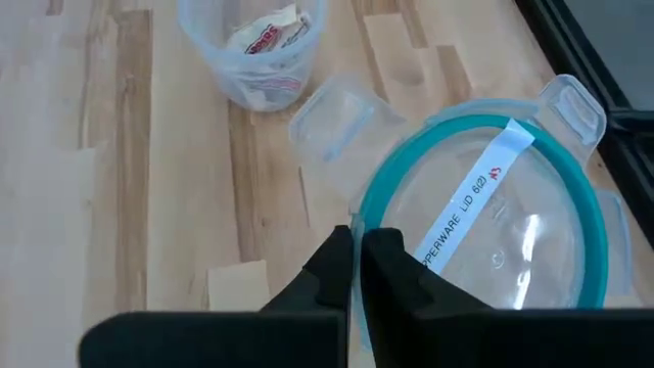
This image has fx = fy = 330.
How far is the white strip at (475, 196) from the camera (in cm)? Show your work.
True size ≈ 1.1 cm
Opposite edges: (460, 186), (484, 203)
Size in the image = √((484 − 460)² + (203 − 186)²) = 29 px
Depth = focal length × true size / size in the image = 330 × 1.1 / 29 = 12.5 cm
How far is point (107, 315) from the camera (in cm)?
22.8
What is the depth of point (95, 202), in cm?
25.8
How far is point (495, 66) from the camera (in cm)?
33.1
